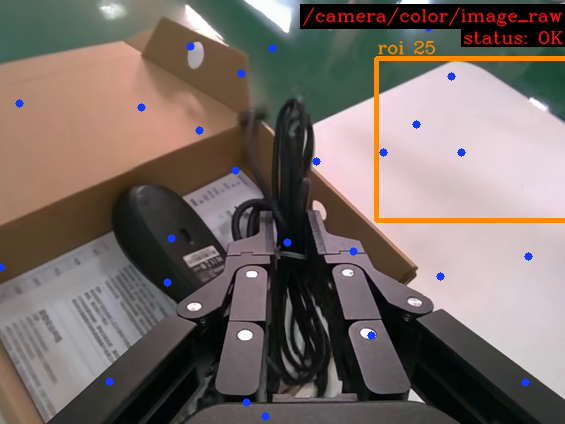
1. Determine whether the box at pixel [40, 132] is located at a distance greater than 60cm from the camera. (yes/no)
No
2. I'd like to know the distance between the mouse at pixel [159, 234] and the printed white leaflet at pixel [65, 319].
8.1cm
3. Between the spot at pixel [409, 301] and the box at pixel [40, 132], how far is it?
27.6cm
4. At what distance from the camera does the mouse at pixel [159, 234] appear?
24.4cm
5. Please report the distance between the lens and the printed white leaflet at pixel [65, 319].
23.9cm
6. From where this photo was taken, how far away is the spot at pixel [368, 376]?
8.2cm
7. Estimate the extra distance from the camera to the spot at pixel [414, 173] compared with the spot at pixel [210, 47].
9.0cm
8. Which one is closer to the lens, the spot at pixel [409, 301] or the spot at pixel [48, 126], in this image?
The spot at pixel [409, 301]
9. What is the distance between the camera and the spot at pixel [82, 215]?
25.5cm
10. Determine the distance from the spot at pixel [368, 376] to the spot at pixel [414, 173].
35.7cm
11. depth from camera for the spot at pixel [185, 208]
27.2cm
